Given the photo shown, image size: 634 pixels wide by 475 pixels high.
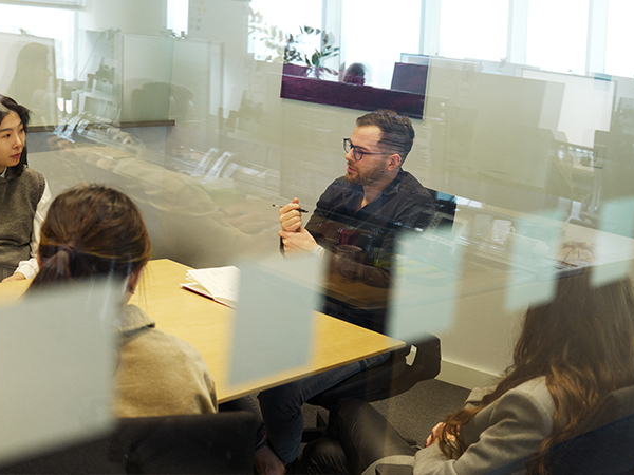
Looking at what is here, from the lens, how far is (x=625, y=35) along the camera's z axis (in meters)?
1.66

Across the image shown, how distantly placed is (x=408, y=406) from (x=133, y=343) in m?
1.08

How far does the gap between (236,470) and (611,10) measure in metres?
1.43

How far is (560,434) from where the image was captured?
144 cm

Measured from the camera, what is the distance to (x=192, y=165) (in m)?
1.95

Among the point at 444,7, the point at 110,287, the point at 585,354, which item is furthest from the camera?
the point at 444,7

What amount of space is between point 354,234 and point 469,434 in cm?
74

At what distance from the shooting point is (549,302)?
1.76 meters

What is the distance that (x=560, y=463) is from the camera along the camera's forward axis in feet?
5.18

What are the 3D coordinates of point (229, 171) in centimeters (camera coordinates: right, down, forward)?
(-27, -21, 203)

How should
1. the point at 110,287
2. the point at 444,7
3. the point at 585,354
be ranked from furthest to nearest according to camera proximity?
the point at 444,7 > the point at 585,354 > the point at 110,287

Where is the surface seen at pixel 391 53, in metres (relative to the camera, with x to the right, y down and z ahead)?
(0.22, -0.55, 1.95)

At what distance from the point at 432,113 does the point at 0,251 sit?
1.22 metres

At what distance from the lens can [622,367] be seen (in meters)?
1.60

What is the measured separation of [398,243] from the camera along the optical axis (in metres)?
2.03

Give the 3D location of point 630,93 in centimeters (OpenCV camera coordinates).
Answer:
(79, -36, 167)

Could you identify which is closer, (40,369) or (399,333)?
(40,369)

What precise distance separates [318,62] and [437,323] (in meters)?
0.89

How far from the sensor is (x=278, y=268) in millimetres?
1973

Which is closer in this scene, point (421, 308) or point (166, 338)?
point (166, 338)

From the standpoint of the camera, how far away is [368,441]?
5.92ft

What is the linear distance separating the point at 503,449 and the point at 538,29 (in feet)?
3.55

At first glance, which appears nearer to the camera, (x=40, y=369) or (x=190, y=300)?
(x=40, y=369)
